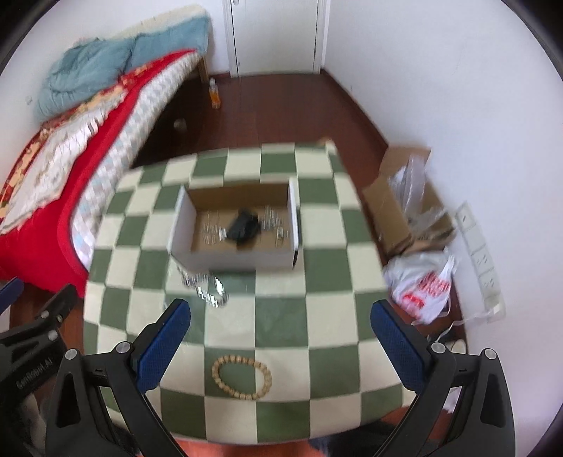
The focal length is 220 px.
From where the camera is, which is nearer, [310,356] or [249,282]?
[310,356]

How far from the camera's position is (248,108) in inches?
53.23

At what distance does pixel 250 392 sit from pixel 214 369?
0.195 feet

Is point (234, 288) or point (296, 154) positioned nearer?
point (234, 288)

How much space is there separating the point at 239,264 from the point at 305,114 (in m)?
1.361

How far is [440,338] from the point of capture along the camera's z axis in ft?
1.970

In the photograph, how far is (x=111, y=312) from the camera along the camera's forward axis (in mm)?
287

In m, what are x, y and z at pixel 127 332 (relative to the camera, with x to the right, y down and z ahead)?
(-0.256, 0.158, 0.274)

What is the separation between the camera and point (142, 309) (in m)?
0.295

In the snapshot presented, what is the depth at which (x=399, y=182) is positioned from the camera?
32.37 inches

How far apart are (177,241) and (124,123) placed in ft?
2.082

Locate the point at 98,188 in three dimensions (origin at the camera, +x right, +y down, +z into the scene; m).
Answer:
(-0.488, -0.136, 0.419)

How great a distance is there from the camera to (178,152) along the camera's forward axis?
3.675ft

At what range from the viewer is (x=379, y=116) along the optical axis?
1060 mm

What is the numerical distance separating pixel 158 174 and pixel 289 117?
112.8cm

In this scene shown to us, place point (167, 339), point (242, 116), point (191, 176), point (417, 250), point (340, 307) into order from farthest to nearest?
point (242, 116), point (417, 250), point (191, 176), point (340, 307), point (167, 339)

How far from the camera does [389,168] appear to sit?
0.776 m

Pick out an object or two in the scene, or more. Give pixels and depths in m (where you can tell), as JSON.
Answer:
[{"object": "silvery chain", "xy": [208, 288]}, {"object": "open box", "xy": [236, 260], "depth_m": 0.297}, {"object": "checkered table", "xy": [317, 316], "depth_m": 0.298}, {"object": "bead bracelet", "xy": [242, 377]}]
